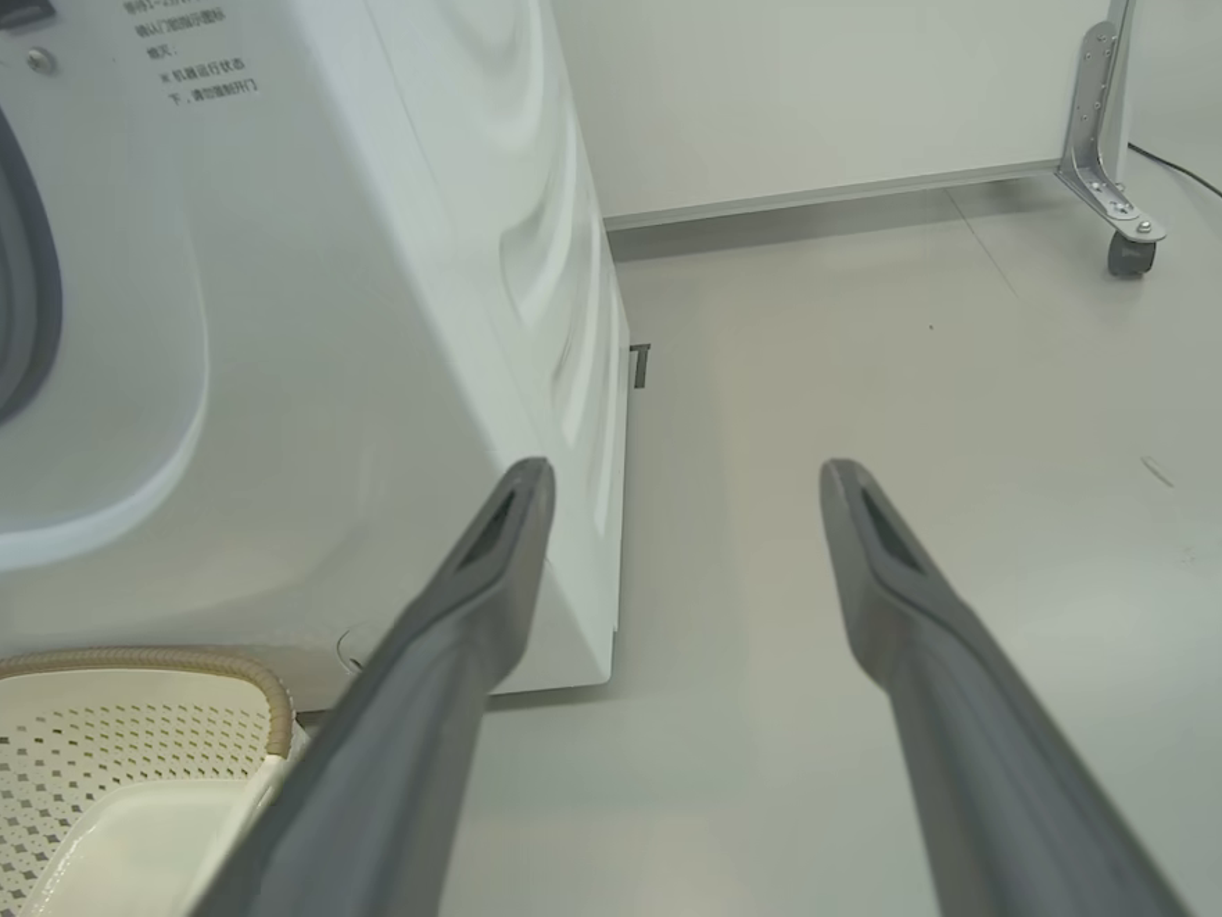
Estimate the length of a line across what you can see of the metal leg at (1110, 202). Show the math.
Actual size ≈ 23.4 cm
Edges: (1079, 66), (1128, 277)
Apparent size = √((1128 - 1079)² + (277 - 66)²) = 217 px
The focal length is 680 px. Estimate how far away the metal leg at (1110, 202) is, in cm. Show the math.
Distance from the camera = focal length × actual size / apparent size = 680 × 23.4 / 217 = 73.3 cm
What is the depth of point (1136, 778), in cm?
39.0
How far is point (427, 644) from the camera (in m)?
0.07
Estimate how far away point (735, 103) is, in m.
0.76
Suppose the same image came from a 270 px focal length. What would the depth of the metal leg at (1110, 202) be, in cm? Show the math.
Distance from the camera = focal length × actual size / apparent size = 270 × 23.4 / 217 = 29.1 cm
